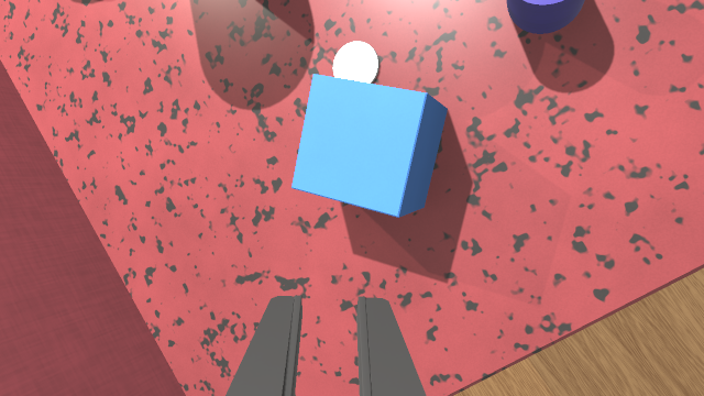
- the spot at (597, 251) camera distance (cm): 19
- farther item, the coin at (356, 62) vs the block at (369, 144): coin
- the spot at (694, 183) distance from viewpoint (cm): 17
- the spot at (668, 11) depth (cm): 17
